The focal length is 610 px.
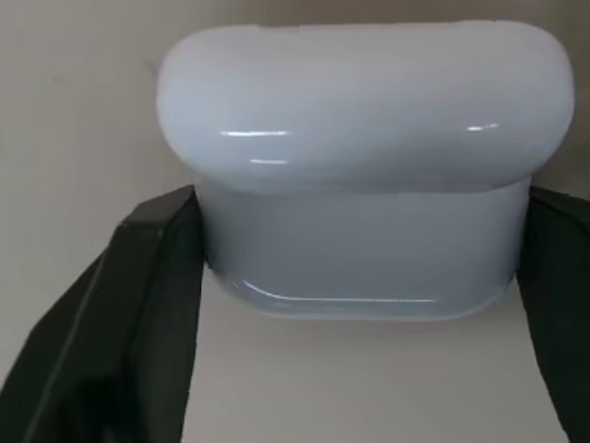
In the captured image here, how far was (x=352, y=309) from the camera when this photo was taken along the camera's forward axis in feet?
0.310

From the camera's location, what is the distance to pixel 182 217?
0.281ft

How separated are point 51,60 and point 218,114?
0.038 meters

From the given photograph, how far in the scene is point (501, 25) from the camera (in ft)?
0.235

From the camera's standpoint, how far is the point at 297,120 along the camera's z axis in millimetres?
70

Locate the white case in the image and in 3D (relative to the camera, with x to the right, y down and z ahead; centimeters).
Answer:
(364, 173), at (0.8, -0.6, 7.3)

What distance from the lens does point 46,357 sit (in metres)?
0.066

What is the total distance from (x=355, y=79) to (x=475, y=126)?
0.58 inches

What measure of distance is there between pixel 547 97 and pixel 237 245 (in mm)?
47

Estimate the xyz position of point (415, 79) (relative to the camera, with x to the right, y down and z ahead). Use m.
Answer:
(0.014, -0.016, 0.069)

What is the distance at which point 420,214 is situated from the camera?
83 millimetres

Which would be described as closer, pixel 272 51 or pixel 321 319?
pixel 272 51

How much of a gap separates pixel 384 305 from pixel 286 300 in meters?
0.015

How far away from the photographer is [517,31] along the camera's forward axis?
0.231 ft

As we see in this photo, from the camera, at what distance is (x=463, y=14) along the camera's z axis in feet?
0.280

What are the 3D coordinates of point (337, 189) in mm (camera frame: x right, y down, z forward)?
(5, -4, 77)
